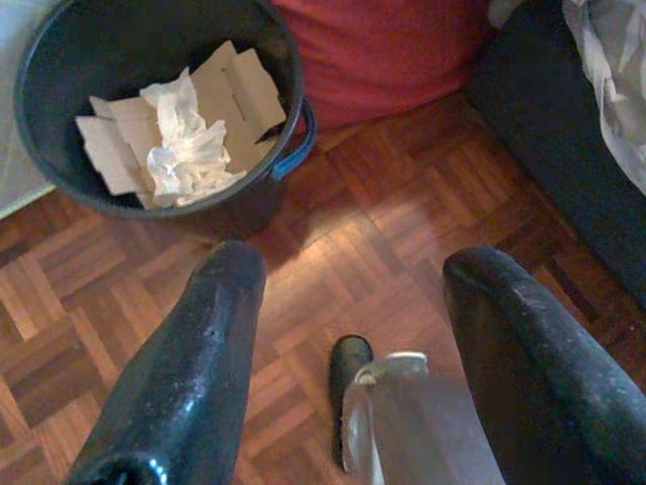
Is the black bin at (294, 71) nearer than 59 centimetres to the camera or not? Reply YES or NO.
YES.
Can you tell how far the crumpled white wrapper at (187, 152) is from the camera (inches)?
21.4 inches.
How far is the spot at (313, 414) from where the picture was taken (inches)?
24.1 inches.
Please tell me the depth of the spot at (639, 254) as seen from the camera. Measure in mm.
590 millimetres.
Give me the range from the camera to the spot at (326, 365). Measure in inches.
24.8 inches.
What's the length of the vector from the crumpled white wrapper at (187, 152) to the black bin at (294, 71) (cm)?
18.7 centimetres.
